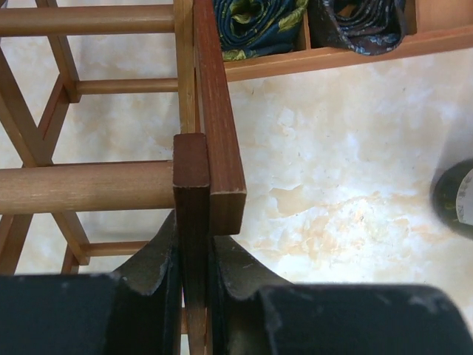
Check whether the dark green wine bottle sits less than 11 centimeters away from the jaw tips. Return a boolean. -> False
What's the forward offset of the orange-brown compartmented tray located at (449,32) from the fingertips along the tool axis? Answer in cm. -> Approx. 15.8 centimeters
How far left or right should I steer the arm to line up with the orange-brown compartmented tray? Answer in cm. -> 19.4 centimeters right
